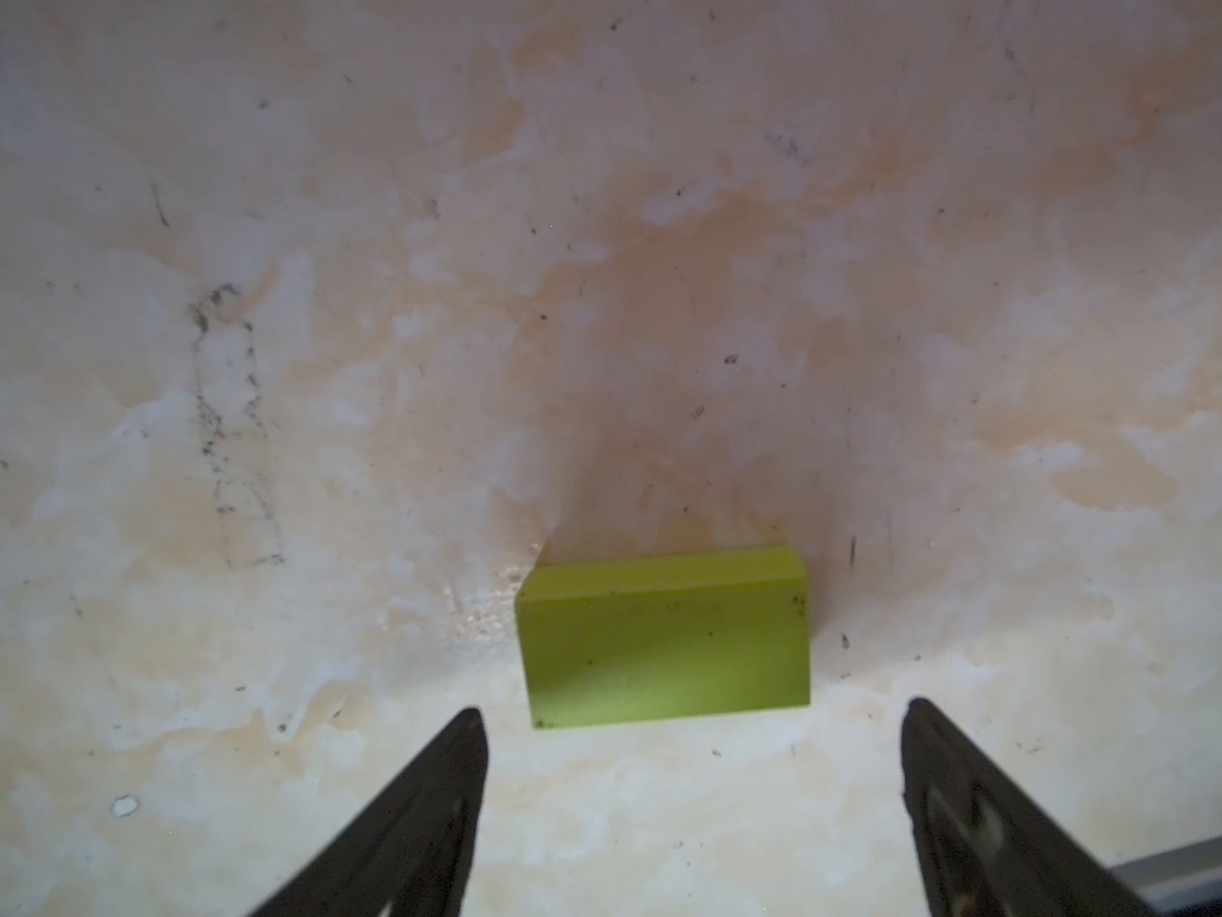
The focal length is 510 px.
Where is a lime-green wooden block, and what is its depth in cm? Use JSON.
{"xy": [678, 635], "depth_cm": 10.5}
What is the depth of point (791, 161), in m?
0.10
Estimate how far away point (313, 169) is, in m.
0.10
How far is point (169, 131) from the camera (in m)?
0.10
